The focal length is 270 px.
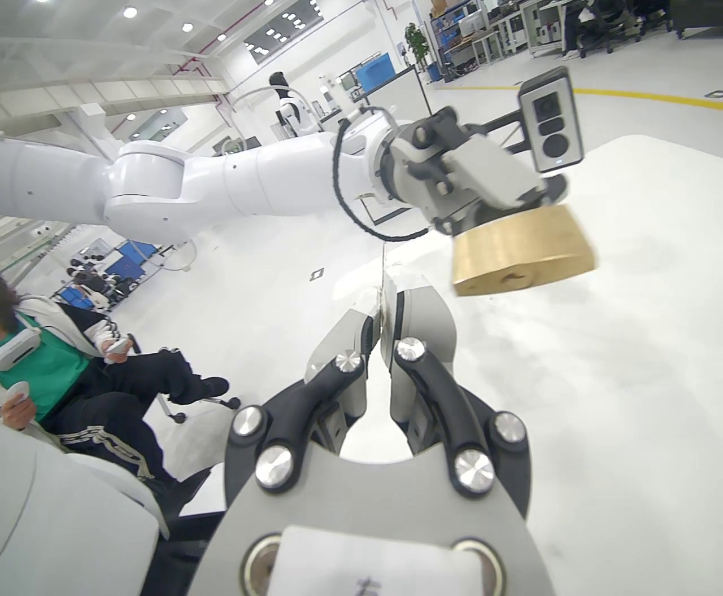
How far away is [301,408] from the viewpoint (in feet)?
0.23

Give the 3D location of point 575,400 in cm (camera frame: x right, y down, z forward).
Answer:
(17.0, 9.5, 21.2)

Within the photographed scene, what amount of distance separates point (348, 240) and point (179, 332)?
2131 mm

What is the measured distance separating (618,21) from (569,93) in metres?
5.45

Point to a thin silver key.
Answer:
[383, 276]

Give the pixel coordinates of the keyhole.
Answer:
(514, 277)

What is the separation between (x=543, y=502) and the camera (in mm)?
177

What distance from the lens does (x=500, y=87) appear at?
3837 millimetres

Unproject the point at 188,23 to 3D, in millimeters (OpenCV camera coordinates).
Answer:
(-3163, -4603, 4220)

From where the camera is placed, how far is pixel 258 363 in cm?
199.7

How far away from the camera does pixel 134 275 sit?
4.36 metres

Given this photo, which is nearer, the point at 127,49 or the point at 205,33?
the point at 127,49

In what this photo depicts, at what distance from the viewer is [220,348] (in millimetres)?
2342

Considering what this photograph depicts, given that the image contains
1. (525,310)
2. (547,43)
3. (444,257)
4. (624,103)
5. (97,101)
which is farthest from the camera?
(547,43)

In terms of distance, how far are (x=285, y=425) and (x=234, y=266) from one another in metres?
4.03

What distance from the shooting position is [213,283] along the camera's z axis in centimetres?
347.1

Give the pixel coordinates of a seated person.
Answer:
[62, 362]

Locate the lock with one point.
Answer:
(523, 251)

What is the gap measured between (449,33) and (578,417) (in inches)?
273.17

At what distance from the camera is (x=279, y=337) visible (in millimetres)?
2115

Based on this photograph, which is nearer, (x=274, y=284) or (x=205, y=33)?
(x=274, y=284)
